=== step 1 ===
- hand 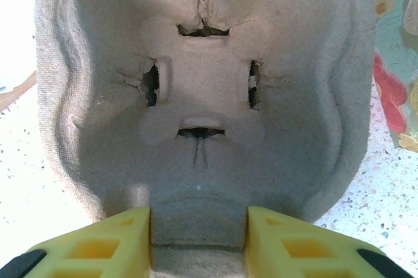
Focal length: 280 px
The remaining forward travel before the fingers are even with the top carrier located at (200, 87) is 5.0 cm.
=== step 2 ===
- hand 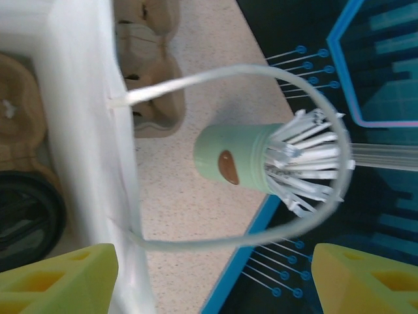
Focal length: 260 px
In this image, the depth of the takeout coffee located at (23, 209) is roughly 22.3 cm.
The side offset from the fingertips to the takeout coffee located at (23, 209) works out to 16.7 cm left.
